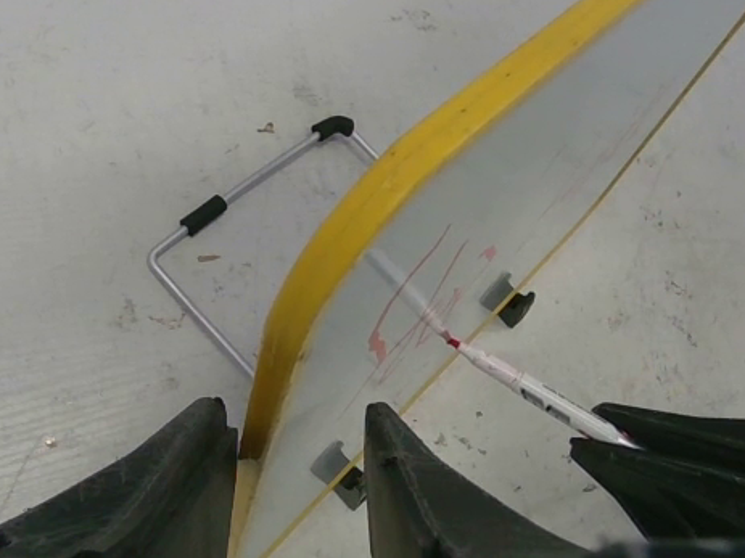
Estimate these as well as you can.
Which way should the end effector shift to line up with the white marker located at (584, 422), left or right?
Right for the white marker located at (584, 422).
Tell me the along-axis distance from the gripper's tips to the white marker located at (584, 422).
Around 0.078 meters to go.
